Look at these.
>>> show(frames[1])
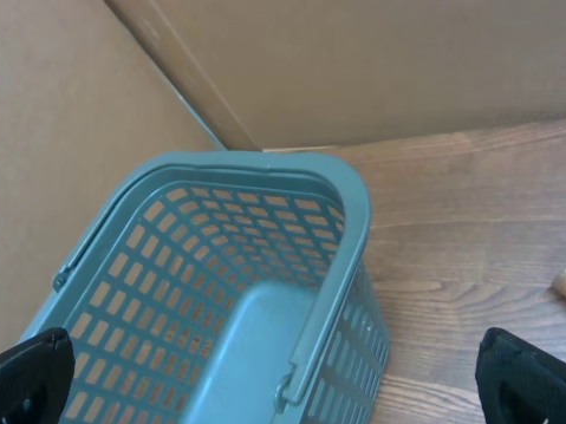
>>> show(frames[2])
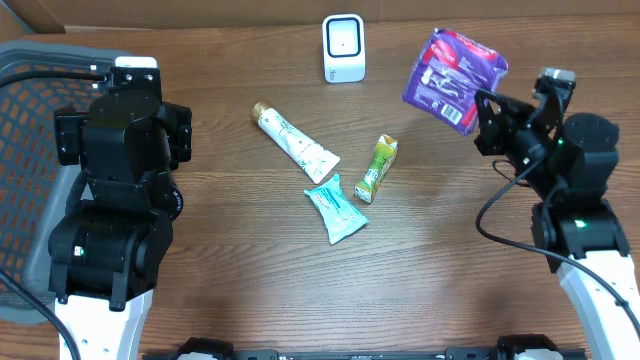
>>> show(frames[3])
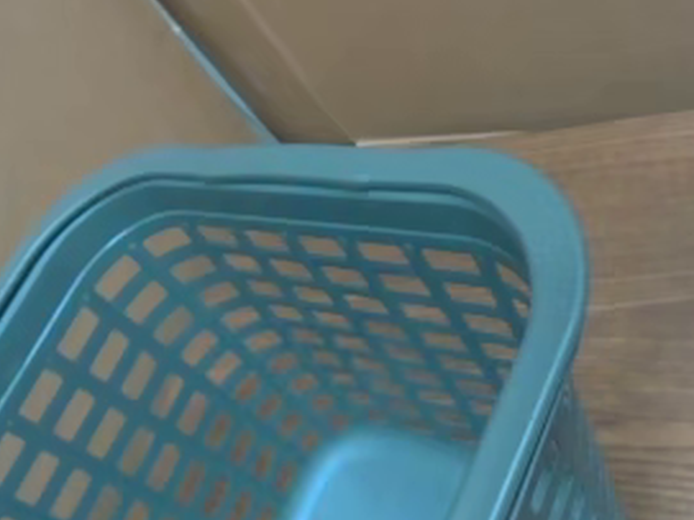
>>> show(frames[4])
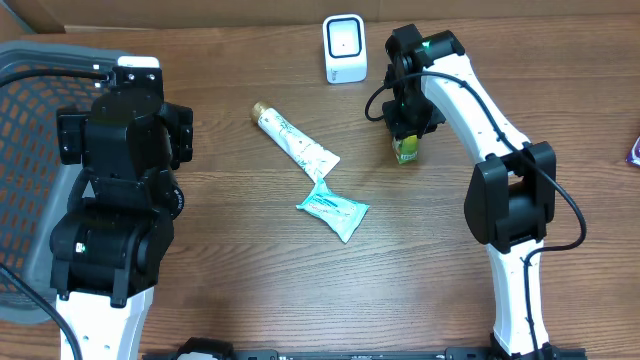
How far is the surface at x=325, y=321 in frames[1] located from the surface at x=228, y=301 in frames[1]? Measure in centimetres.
around 35.1cm
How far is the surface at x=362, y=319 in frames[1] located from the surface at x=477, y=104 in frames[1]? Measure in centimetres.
around 41.4cm
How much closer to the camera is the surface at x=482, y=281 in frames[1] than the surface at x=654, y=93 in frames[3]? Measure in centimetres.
18.2cm
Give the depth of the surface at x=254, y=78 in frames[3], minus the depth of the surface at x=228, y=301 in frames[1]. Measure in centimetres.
27.3cm
